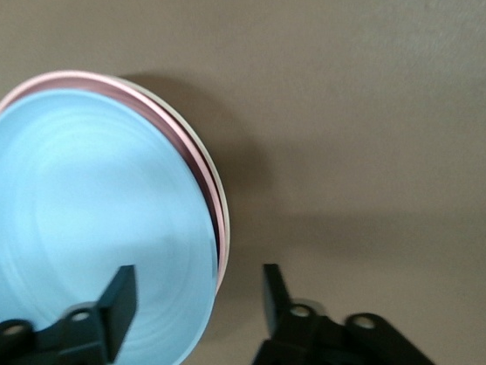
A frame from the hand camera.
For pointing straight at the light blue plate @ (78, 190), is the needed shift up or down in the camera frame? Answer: up
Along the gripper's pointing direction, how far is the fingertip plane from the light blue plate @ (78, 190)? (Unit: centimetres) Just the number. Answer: 7.1
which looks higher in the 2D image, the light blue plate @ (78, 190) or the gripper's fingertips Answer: the light blue plate @ (78, 190)
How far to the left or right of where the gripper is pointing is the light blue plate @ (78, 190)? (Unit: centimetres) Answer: 8.6 left
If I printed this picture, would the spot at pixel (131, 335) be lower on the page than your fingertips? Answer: yes
